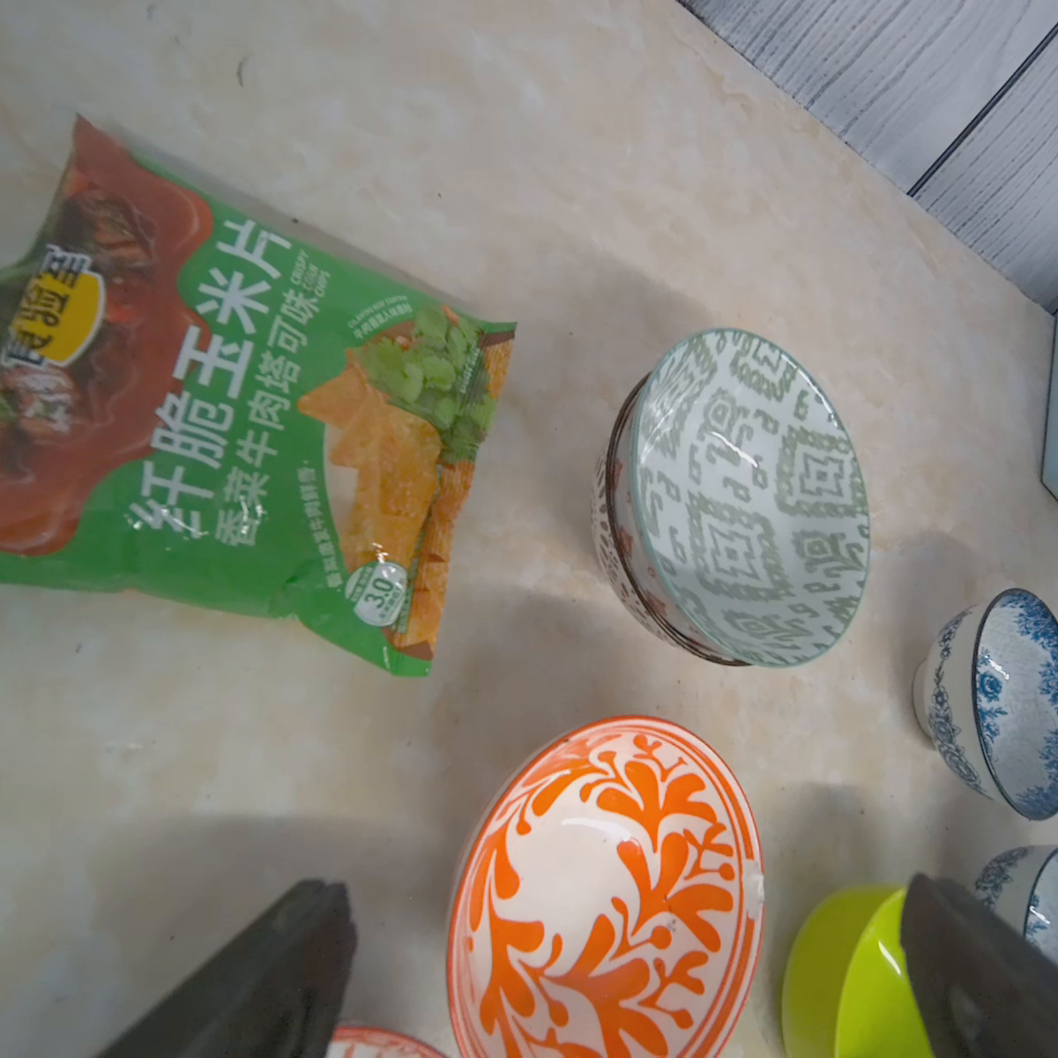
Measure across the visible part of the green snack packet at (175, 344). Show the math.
True span ≈ 10.7 cm
Opposite edges: (112, 590), (214, 198)
Span in pixels = √((214 - 112)² + (590 - 198)²) = 405 px
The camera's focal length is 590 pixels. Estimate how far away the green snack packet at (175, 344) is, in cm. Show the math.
Depth = focal length × true span / span in pixels = 590 × 10.7 / 405 = 15.6 cm
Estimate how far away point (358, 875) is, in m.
0.20
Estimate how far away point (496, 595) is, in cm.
23.5
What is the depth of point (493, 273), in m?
0.25
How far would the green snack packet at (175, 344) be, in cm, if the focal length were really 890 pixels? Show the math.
Depth = focal length × true span / span in pixels = 890 × 10.7 / 405 = 23.5 cm
